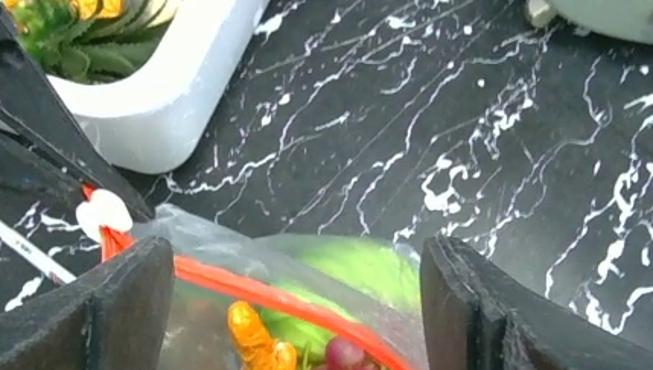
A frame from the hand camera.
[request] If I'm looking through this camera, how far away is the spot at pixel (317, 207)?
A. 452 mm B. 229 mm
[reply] A. 452 mm
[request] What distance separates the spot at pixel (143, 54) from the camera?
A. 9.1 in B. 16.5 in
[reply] B. 16.5 in
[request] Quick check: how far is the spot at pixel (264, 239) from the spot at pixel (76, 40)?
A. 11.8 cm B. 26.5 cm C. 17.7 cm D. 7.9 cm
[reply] C. 17.7 cm
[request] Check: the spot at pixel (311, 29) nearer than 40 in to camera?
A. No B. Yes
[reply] B. Yes
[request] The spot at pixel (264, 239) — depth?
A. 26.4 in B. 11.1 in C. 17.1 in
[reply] C. 17.1 in
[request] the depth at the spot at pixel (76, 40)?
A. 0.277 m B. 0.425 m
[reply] B. 0.425 m
